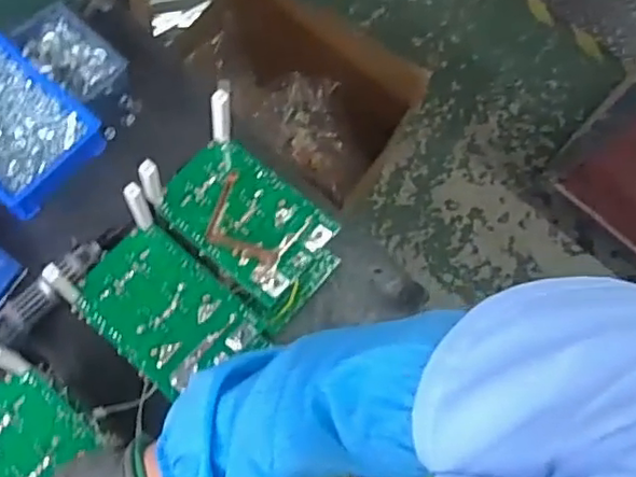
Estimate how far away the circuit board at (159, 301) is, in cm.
64.1
